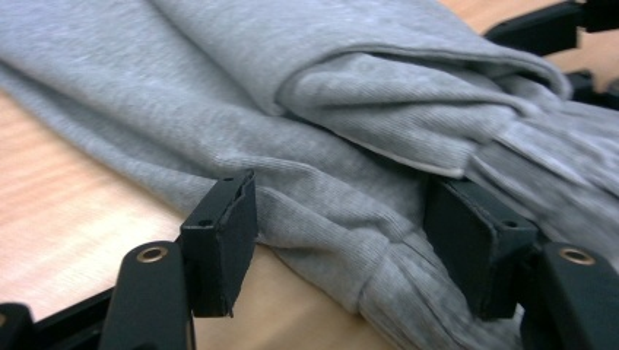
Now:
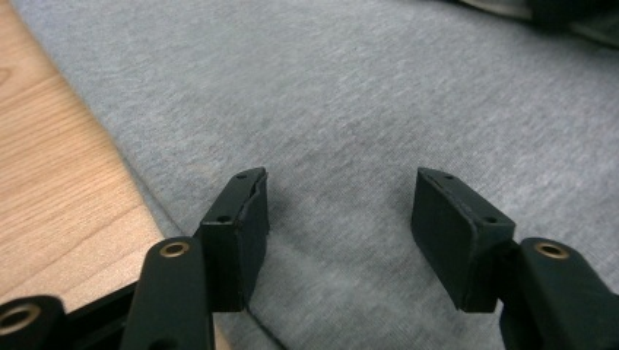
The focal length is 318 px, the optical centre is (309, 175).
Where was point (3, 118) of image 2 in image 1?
out of view
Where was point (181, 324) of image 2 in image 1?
on the gripper
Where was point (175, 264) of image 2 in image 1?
on the gripper
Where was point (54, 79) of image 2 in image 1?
out of view
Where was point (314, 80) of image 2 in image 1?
out of view
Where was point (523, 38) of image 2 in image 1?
out of view
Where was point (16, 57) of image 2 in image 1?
out of view
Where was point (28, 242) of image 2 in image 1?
out of view
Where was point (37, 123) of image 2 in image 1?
out of view
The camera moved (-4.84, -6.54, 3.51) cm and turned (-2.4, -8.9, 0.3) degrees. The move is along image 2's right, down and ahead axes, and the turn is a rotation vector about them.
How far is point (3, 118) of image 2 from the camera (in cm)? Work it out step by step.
Same point in image 1: out of view, so can't triangulate
Depth ≈ 13.1 cm
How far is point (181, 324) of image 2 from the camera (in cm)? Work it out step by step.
Same point in image 1: it moves with the camera, so can't triangulate
Depth ≈ 4.8 cm
